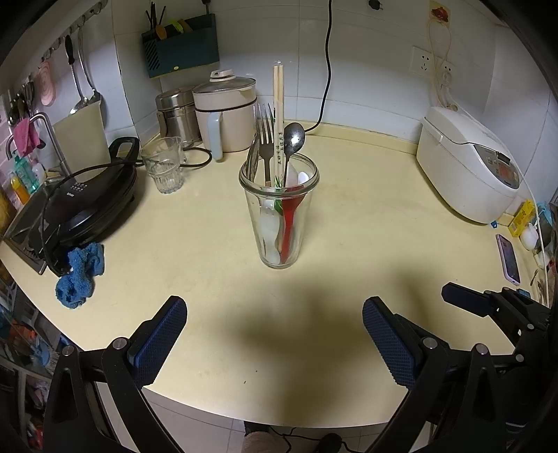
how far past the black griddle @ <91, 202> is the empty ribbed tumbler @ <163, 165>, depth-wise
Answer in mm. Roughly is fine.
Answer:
93 mm
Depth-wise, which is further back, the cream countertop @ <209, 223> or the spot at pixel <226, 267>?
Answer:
The cream countertop @ <209, 223>
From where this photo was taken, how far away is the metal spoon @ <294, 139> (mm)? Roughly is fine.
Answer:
236 mm
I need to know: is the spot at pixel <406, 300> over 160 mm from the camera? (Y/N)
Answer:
Y
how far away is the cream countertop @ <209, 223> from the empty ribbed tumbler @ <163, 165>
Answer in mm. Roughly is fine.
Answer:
167 mm
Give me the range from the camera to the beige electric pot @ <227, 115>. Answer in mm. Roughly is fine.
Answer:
447 mm
